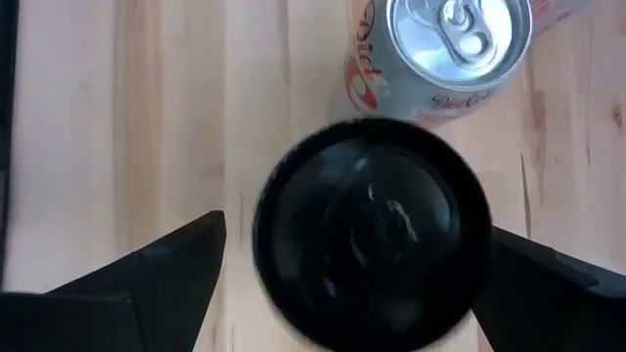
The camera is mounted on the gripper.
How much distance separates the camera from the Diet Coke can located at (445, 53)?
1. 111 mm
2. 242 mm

1. 111 mm

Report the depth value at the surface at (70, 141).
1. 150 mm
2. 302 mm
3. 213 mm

3. 213 mm

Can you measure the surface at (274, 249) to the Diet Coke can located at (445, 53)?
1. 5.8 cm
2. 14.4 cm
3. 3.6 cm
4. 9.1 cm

4. 9.1 cm

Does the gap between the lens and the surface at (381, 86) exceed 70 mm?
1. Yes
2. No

1. Yes

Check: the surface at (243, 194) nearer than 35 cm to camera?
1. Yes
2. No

1. Yes

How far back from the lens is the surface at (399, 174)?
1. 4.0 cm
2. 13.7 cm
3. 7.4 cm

3. 7.4 cm

